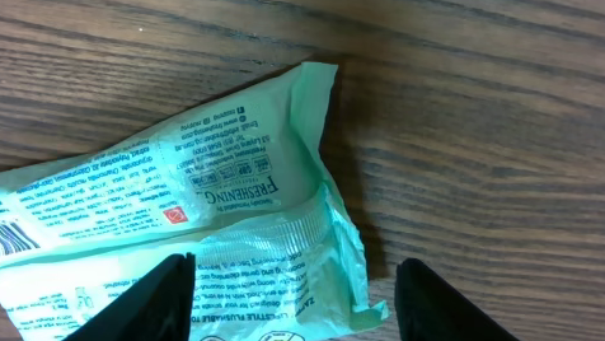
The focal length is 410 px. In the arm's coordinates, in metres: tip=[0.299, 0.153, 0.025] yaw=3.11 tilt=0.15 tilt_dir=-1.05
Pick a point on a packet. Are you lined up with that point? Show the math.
Packet: pixel (212, 187)
Going straight down, the gripper lands at: (301, 241)
Error right in the picture: about -0.024 m
Error up in the picture: about 0.012 m
Picture right, in the arm's axes = (cos(yaw), sin(yaw)) = (cos(3.11), sin(3.11)) = (-1.000, 0.032)
Picture up, in the arm's axes = (-sin(yaw), cos(yaw)) = (-0.032, -1.000)
Move = error right * picture right + error up * picture up = -0.024 * (-1.000, 0.032) + 0.012 * (-0.032, -1.000) = (0.024, -0.013) m
New position = tip + move = (0.299, 0.153) + (0.024, -0.013) = (0.323, 0.140) m
Distance to move = sqrt(0.024^2 + (-0.013)^2) = 0.027 m
Lined up (within 0.02 m)? 0.027 >= 0.02, so no
